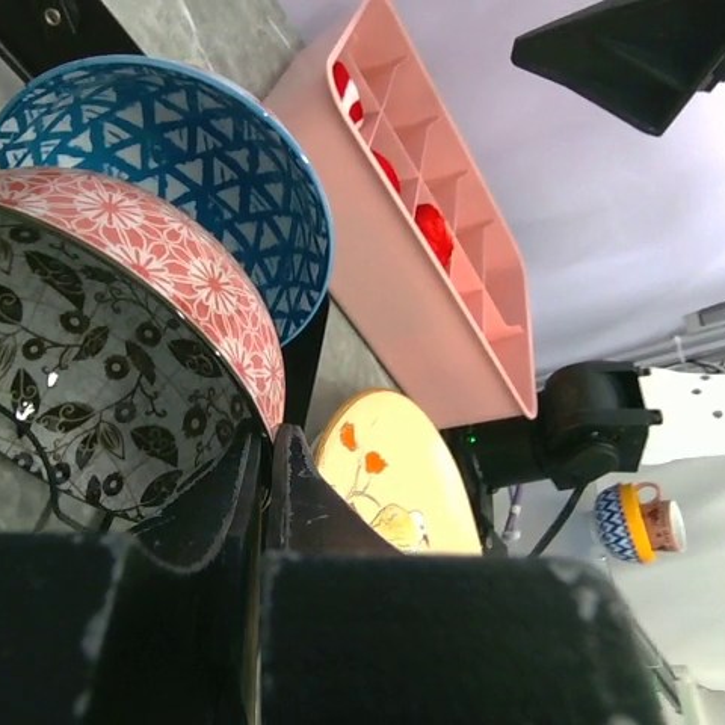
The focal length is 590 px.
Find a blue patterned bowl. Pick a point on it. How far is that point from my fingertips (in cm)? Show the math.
Where the fingertips would meet: pixel (274, 436), depth ≈ 14.9 cm
Blue patterned bowl: pixel (157, 124), depth ≈ 21.1 cm
Forward = object depth − fingertip depth = 21.1 − 14.9 = 6.2 cm
Right of the fingertips ≈ -4.5 cm
Down from the fingertips ≈ -10.4 cm
Total distance = √(forward² + right² + down²) = √(6.2² + (-4.5)² + (-10.4)²) = 12.9 cm
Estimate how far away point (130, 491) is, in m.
0.193
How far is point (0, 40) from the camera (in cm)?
21.7
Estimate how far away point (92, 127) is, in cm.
20.5
